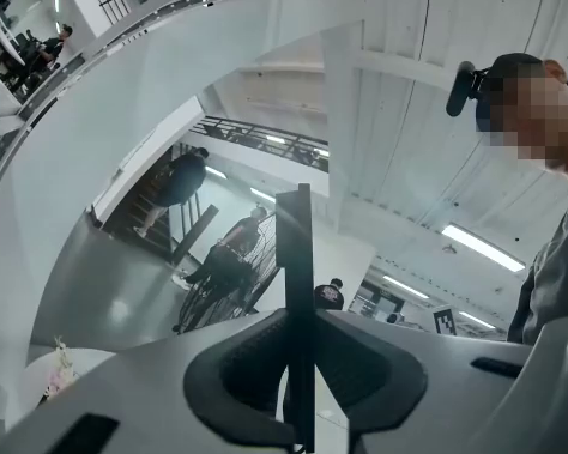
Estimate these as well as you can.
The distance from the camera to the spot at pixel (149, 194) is 288.5 centimetres.
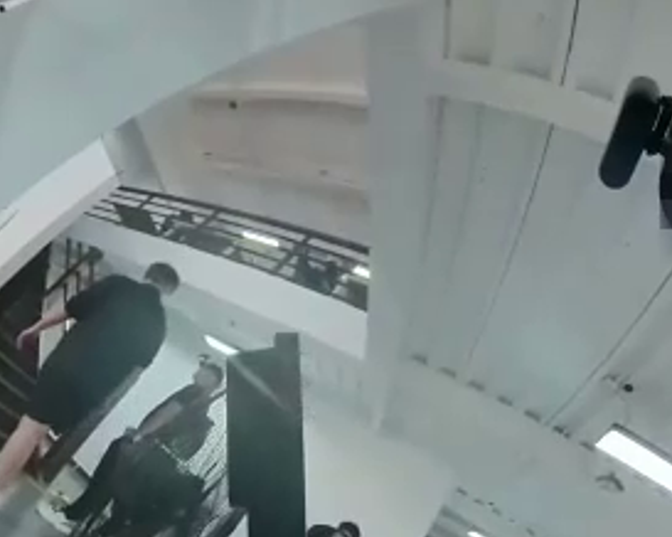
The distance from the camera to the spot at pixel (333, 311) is 319.2 centimetres.
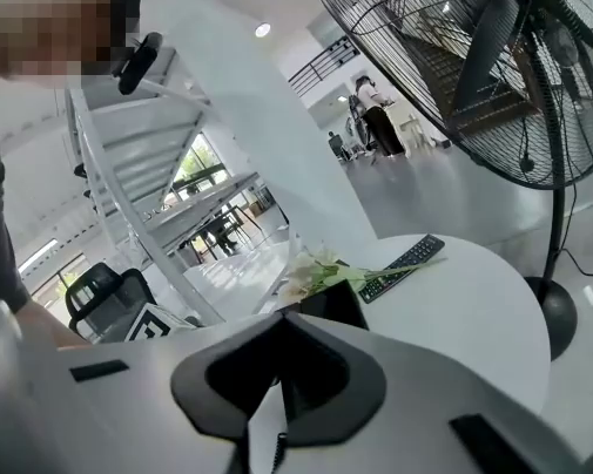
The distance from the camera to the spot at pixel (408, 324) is 21.4 centimetres.
